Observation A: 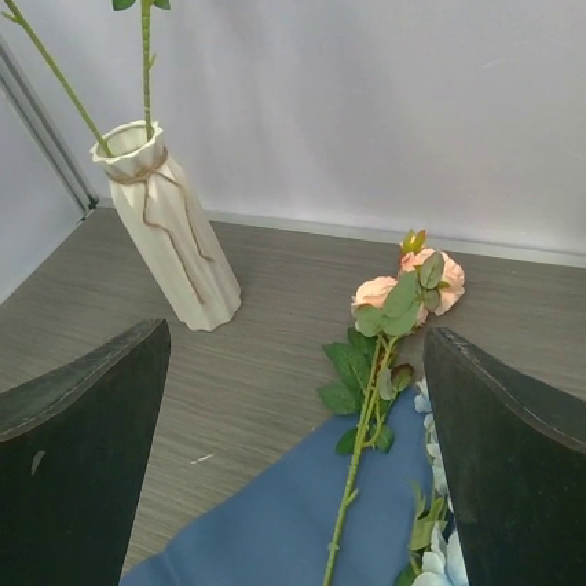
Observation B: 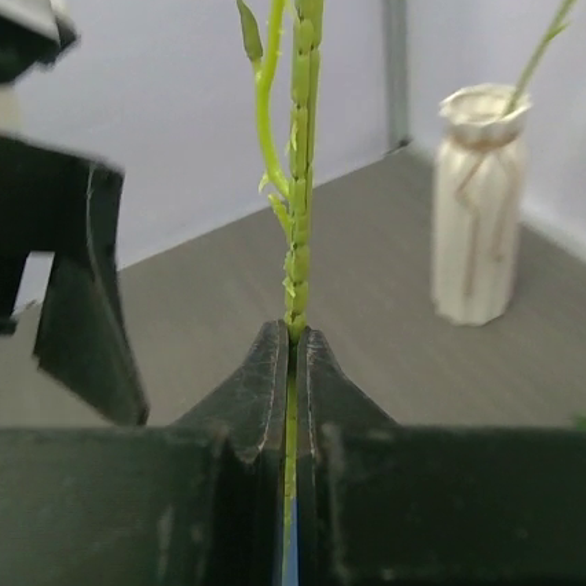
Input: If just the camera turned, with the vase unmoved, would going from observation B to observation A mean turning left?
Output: No.
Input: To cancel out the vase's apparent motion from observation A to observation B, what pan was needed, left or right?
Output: Right.
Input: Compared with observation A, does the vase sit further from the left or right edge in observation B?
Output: Left.
